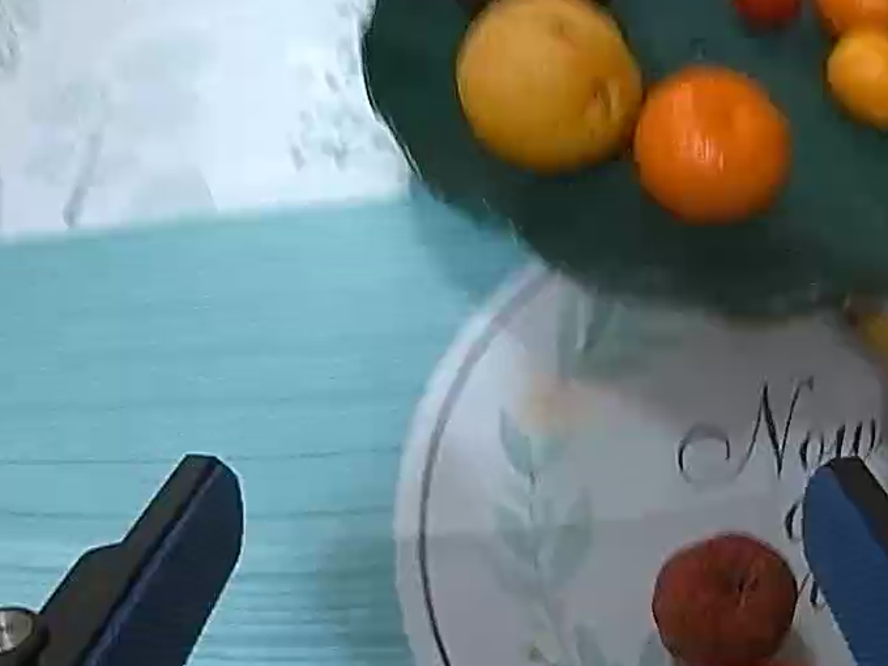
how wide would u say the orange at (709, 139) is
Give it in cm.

The orange at (709, 139): about 4.5 cm.

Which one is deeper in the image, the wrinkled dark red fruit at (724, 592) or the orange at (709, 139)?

The orange sits farther back.

